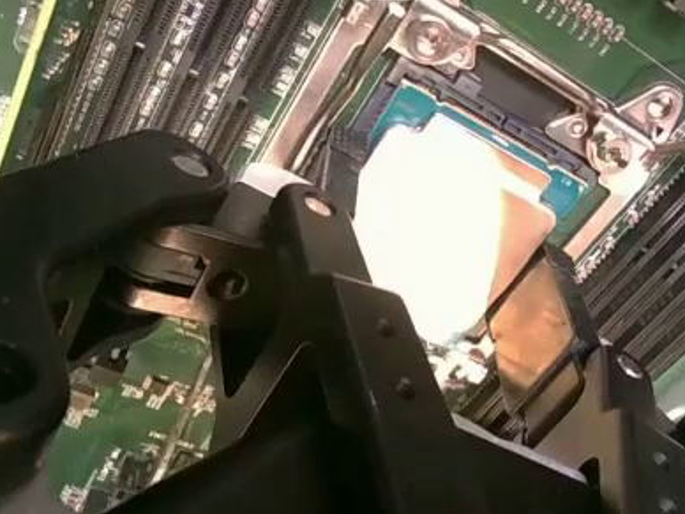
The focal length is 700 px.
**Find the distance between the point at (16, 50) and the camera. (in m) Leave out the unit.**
0.136

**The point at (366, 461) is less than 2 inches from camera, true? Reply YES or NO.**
NO

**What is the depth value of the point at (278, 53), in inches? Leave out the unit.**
5.2

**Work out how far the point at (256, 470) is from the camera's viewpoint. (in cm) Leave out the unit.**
7.1

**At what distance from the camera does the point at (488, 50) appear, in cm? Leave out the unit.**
13.1

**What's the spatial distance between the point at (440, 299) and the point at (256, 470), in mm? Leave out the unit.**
87

